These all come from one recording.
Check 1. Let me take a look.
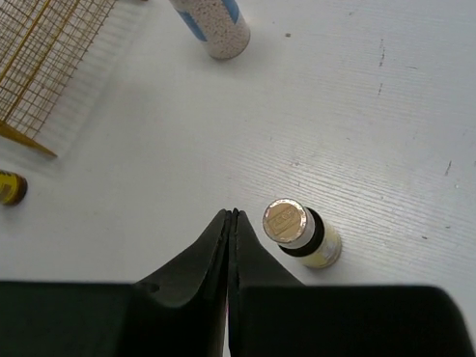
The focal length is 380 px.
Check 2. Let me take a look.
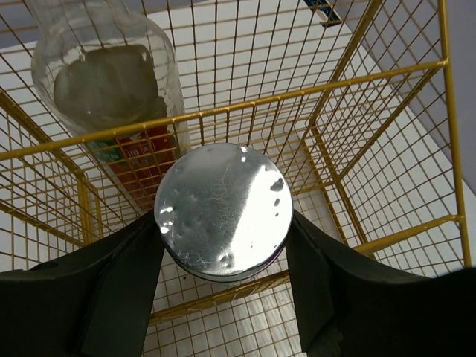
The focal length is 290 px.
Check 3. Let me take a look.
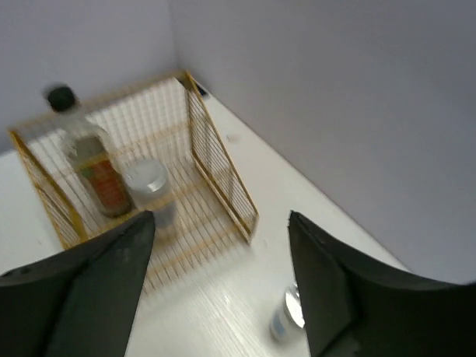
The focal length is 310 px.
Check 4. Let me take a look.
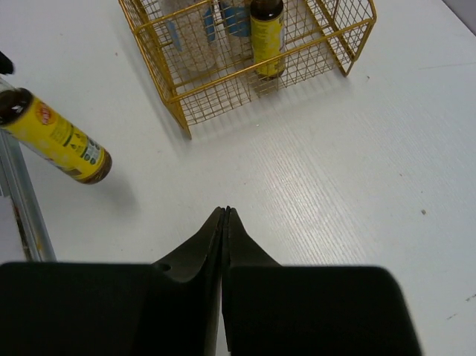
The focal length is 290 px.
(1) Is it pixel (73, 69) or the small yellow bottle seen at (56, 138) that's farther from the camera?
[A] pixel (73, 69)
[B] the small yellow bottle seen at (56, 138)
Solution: A
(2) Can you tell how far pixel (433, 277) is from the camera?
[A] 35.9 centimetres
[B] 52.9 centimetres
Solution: A
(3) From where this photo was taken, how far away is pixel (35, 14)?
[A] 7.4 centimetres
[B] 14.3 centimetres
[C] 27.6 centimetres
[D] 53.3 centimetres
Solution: D
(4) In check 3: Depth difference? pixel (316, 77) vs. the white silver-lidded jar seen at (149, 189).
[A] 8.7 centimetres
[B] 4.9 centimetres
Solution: A
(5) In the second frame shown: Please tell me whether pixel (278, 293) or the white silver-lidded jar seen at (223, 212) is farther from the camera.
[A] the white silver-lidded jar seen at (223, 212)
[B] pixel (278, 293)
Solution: B
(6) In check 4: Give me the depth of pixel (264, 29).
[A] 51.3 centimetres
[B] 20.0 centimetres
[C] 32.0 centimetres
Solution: C
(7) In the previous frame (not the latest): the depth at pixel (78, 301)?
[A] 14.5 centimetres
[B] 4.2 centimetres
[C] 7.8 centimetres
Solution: C
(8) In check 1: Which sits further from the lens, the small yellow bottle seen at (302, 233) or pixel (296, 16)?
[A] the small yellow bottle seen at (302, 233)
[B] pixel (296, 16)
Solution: B
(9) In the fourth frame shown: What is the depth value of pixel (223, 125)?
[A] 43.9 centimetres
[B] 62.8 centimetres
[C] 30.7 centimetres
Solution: A
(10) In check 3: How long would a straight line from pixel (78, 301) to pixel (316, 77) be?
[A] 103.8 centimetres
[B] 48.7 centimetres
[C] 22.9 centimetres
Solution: B
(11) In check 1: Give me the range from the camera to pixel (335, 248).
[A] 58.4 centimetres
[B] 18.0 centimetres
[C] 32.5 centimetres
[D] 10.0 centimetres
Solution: C
